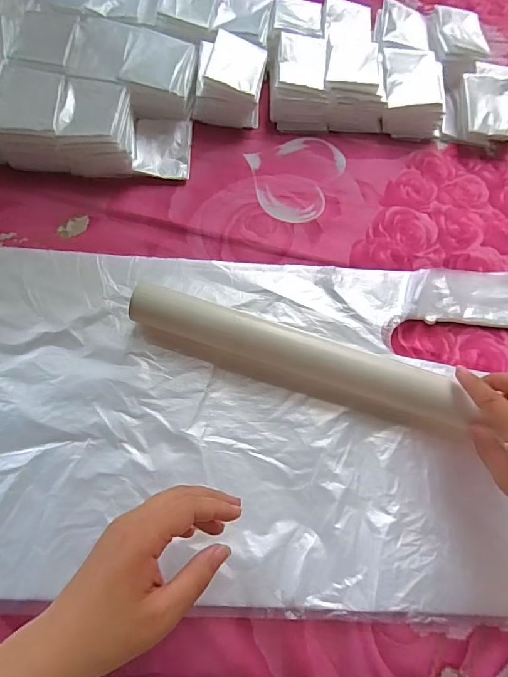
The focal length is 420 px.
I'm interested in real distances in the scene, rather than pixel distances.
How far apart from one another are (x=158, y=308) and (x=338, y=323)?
173 millimetres

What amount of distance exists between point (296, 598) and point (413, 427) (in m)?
0.17

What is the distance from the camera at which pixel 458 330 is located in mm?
429

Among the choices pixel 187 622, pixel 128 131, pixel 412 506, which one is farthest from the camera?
pixel 128 131

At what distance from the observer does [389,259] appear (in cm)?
45.1

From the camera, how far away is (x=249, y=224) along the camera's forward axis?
18.35 inches

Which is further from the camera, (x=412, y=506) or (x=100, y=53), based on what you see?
(x=100, y=53)

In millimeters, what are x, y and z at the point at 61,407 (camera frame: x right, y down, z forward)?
(-170, 61, 373)

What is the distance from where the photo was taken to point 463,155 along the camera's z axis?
0.52 m

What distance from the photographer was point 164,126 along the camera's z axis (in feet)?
1.67

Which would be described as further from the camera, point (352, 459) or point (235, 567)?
point (352, 459)

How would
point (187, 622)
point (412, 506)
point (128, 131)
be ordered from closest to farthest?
1. point (187, 622)
2. point (412, 506)
3. point (128, 131)

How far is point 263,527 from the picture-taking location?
34.7cm

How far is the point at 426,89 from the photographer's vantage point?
499 millimetres

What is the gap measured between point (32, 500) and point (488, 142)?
626 millimetres

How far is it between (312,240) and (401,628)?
36.0 centimetres

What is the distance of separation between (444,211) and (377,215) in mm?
81

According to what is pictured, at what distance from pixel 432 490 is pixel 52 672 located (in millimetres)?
297

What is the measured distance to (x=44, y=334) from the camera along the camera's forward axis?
1.303ft

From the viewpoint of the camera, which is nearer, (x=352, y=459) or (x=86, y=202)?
(x=352, y=459)

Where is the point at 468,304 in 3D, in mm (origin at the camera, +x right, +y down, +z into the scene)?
(218, -34, 430)

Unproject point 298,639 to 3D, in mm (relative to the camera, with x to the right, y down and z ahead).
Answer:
(34, 228, 321)

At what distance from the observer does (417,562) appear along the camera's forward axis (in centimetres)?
33.4
